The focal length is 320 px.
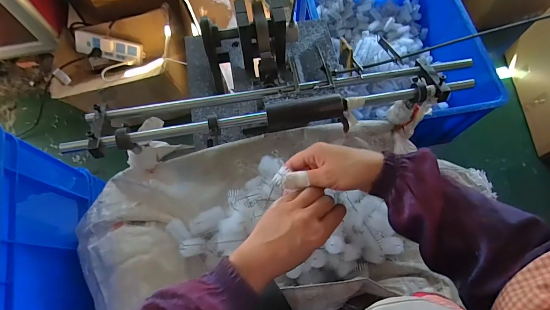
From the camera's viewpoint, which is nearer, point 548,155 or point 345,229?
point 345,229

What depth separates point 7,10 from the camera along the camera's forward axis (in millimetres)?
1126

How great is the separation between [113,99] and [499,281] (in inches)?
44.92

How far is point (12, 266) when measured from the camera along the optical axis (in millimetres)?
471

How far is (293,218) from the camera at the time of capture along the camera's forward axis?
0.329 m

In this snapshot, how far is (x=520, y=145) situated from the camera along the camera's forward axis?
1.231 m

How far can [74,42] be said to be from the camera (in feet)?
4.012

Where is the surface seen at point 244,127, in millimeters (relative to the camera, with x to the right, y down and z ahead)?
(-56, -52, 596)

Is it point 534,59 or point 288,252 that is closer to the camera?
point 288,252

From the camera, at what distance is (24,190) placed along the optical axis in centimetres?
53.1

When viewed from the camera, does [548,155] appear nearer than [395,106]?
No

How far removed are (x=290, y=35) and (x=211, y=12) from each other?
0.722m

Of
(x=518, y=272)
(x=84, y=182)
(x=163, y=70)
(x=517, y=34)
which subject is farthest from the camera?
(x=517, y=34)

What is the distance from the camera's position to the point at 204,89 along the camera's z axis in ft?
2.127

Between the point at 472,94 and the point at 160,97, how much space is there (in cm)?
94.8

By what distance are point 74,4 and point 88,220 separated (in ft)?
3.660

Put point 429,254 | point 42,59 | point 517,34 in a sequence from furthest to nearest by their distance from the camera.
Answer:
point 42,59 → point 517,34 → point 429,254

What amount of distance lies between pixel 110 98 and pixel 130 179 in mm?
636

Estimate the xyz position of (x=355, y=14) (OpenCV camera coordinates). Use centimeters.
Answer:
(24.3, -42.3, 93.7)

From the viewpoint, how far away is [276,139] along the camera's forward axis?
592mm

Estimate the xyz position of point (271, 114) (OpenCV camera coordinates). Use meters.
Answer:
(-0.005, -0.061, 0.481)

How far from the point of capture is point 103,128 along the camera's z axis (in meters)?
0.495

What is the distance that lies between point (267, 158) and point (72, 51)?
107.9 centimetres
